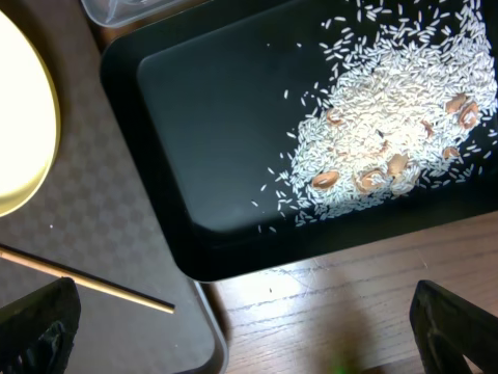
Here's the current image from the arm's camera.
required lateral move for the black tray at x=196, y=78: left
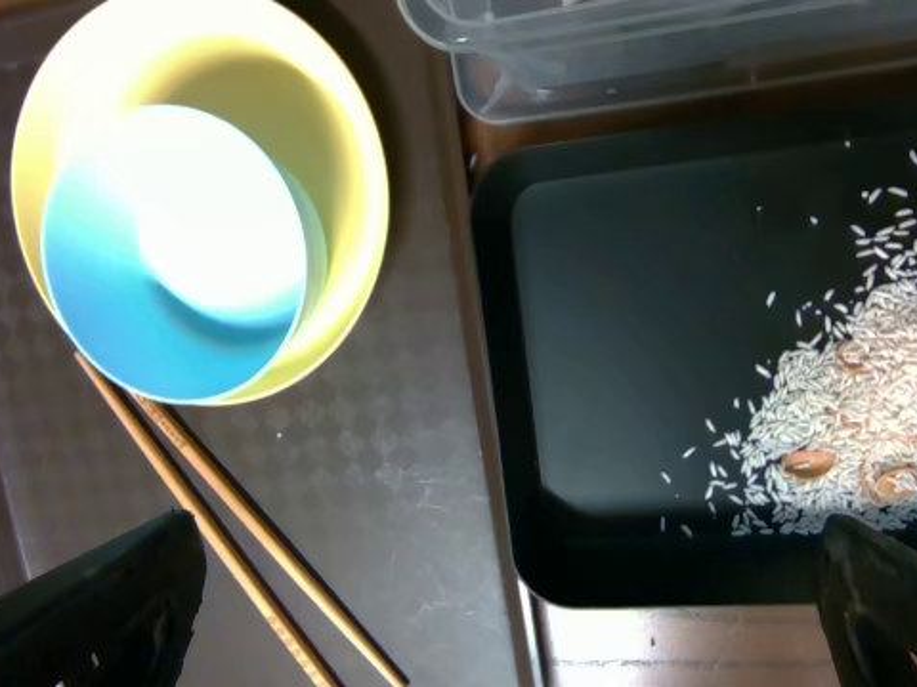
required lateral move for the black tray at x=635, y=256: right
